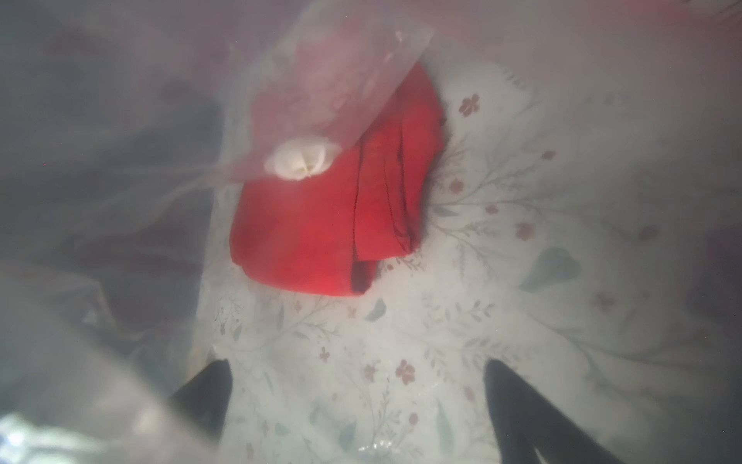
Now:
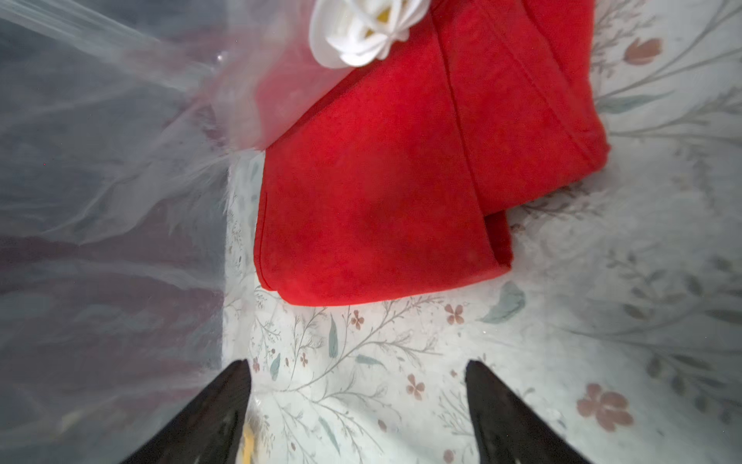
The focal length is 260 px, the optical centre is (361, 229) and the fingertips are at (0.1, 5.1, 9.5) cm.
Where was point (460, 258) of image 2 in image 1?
[338, 281]
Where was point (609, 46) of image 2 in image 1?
[446, 176]
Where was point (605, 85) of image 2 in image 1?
[440, 198]
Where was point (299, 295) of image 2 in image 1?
[257, 275]
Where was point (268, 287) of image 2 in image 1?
[238, 263]
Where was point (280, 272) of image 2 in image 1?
[247, 257]
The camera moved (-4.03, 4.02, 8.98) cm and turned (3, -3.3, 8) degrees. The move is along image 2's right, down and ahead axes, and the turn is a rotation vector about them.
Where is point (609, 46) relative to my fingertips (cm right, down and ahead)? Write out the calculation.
Same point in image 1: (446, 176)
Lens distortion: small
Without the rotation = (446, 176) rotated by (-3, 3.3, -8) degrees = (454, 177)
Shift in x = 454 − 609 = -155 px
Pixels from centre = 454 − 361 = 93 px
Depth = (focal length × move right − pixels from centre × move ahead) ÷ shift = (260 × (-4.03) − 93 × 8.98) ÷ (-155) = (-1047.8 − 835.14) ÷ (-155) = -1882.94 ÷ (-155) = 12.1 cm
Right of the camera ≈ 11.6 cm
Down from the camera ≈ -7.9 cm
Offset = (right, down, depth) − fingertips = (11.6, -7.9, 12.1) − (0.1, 5.1, 9.5) = (11.5, -13.0, 2.6) cm
Is that point where the fingertips would close? no
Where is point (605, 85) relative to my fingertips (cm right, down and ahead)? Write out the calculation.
Same point in image 1: (440, 198)
Lens distortion: small
Without the rotation = (440, 198) rotated by (-3, 3.3, -8) degrees = (452, 199)
Shift in x = 452 − 605 = -153 px
Pixels from centre = 452 − 361 = 91 px
Depth = (focal length × move right − pixels from centre × move ahead) ÷ shift = (260 × (-4.03) − 91 × 8.98) ÷ (-153) = (-1047.8 − 817.18) ÷ (-153) = -1864.98 ÷ (-153) = 12.2 cm
Right of the camera ≈ 11.5 cm
Down from the camera ≈ -6.3 cm
Offset = (right, down, depth) − fingertips = (11.5, -6.3, 12.2) − (0.1, 5.1, 9.5) = (11.4, -11.4, 2.7) cm
Is that point where the fingertips would close? no
